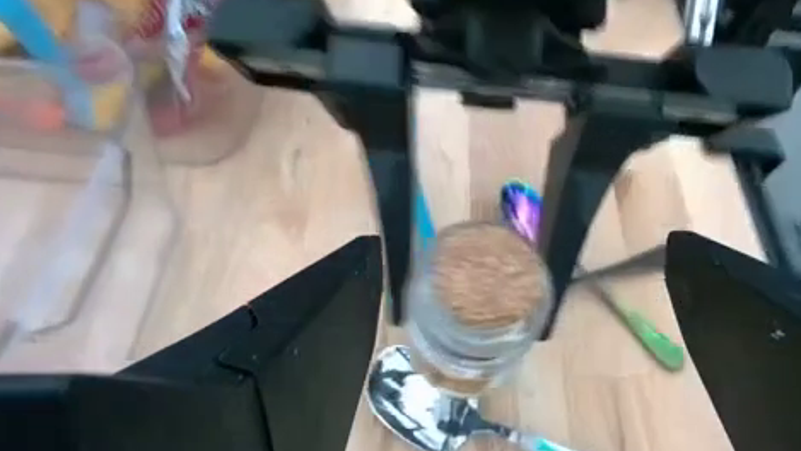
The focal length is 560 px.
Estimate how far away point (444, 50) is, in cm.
17.6
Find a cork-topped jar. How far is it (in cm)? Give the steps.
Location: (482, 286)
Edge pixels: (416, 263), (528, 348)
Size in pixels = sqrt((528 - 416)^2 + (348 - 263)^2) = 141 px
Real size ≈ 4.0 cm
Depth = focal length * real size / size in pixels = 560 * 4.0 / 141 = 15.9 cm
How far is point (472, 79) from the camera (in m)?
0.183
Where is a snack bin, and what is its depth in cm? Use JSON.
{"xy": [48, 214], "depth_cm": 29.2}
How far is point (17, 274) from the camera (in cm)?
27.2
